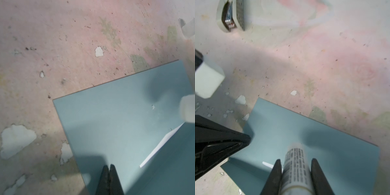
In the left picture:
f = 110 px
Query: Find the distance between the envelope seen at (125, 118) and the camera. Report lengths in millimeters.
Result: I'd estimate 112 mm.
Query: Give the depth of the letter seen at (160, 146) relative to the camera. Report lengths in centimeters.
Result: 12.3 cm.
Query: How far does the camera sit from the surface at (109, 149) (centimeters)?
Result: Looks like 9.8 cm.
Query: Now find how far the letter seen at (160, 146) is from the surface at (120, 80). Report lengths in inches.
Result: roughly 3.6 in
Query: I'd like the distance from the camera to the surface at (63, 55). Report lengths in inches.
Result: Looks like 4.1 in.
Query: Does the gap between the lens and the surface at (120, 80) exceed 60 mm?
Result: Yes.
